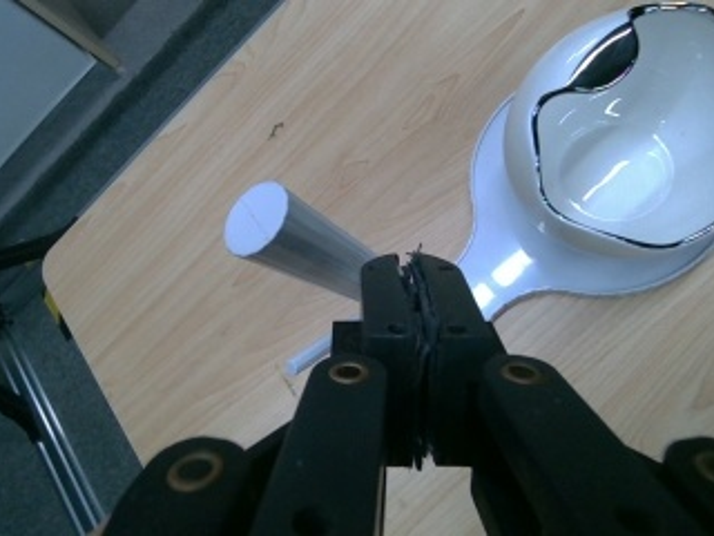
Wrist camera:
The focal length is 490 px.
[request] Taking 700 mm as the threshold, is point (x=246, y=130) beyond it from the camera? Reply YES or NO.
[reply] NO
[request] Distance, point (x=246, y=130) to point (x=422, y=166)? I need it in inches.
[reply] The distance is about 6.8 in.
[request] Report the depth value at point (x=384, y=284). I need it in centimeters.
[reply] Somewhere near 10.1 cm.
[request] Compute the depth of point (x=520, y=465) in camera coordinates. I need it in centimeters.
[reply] Estimated at 6.0 cm.
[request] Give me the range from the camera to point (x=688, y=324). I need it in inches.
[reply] Looks like 11.9 in.
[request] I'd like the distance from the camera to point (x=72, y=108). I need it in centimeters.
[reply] Point (x=72, y=108) sits about 138.1 cm away.
